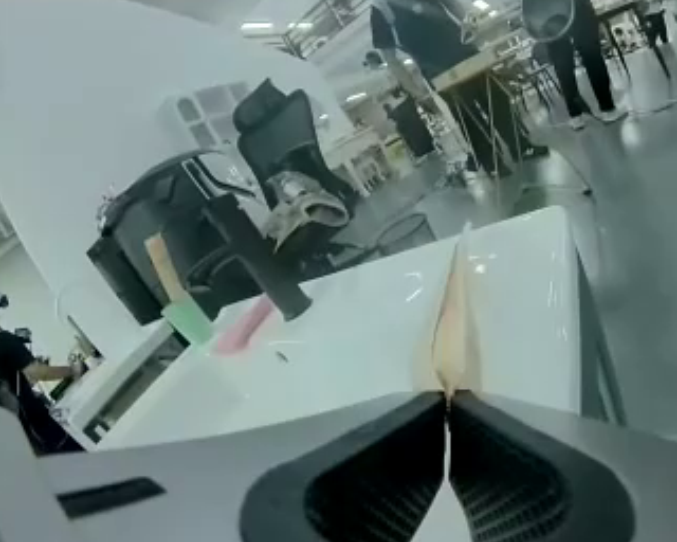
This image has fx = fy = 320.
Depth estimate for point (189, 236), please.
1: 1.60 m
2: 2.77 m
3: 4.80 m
1
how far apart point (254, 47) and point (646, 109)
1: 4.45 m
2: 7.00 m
1
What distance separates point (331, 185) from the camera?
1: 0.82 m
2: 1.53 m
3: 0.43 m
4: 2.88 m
2
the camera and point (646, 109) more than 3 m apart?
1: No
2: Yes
1
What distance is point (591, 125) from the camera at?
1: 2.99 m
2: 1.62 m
2
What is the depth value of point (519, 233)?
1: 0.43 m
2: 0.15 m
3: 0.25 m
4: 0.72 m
3
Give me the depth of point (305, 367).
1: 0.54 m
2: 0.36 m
2
